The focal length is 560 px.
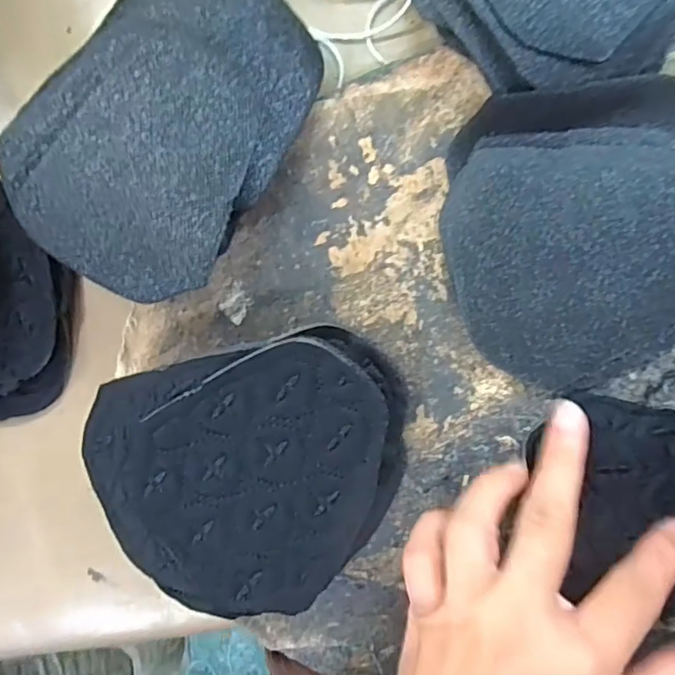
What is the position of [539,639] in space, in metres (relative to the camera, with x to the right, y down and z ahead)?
(0.070, 0.105, 0.197)

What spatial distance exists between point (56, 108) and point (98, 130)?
0.02 metres

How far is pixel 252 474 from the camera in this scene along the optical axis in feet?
0.77

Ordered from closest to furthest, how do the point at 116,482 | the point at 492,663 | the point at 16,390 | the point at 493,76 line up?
the point at 492,663, the point at 493,76, the point at 116,482, the point at 16,390

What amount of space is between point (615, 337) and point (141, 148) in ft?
0.69

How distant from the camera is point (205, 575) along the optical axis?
236 mm

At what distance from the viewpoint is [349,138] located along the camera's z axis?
9.97 inches

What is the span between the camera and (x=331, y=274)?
0.845 ft

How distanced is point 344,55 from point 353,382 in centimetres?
15.8

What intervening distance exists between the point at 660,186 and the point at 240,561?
0.763 feet

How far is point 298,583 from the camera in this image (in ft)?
0.76

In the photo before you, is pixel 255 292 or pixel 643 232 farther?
pixel 255 292

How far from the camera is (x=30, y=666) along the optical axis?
2.272 feet

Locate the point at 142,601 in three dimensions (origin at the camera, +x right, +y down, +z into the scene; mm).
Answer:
(-98, 133, 290)

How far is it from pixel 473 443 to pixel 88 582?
8.16 inches

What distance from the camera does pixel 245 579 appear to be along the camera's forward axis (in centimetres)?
23.3

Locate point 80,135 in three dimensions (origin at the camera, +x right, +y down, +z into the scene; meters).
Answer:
(-0.103, -0.081, 0.225)

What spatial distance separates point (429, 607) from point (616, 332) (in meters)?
0.14

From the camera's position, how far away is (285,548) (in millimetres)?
232

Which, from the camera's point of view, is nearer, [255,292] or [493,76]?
[493,76]

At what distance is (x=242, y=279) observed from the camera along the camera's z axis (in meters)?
0.26

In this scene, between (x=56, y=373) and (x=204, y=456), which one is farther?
(x=56, y=373)

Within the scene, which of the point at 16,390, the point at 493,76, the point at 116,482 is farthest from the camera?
the point at 16,390
